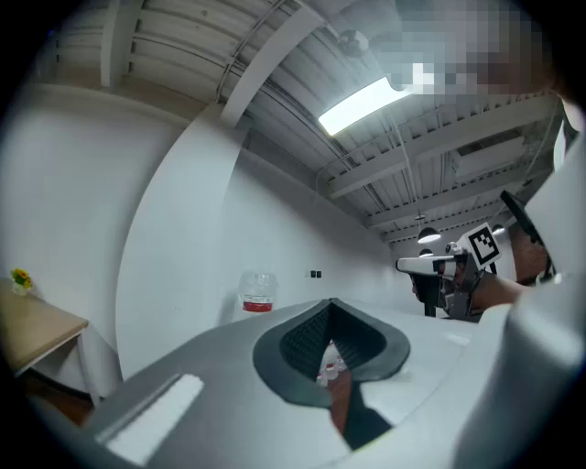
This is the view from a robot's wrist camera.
Prompt: Distance of the point at (380, 292) relative to the point at (297, 115)? I need it in meters.
Response: Around 4.79 metres, point to point.

Prompt: which of the point at (300, 216) and the point at (358, 272) does the camera see from farther away
Response: The point at (358, 272) is deeper.

Prompt: In this picture, how far from the camera is the point at (410, 145)? I need it in meters.
Response: 1.34 metres, roughly.

Prompt: So how far away from us is the point at (243, 236) in this picture? I need it in meters.
Response: 1.30 metres.

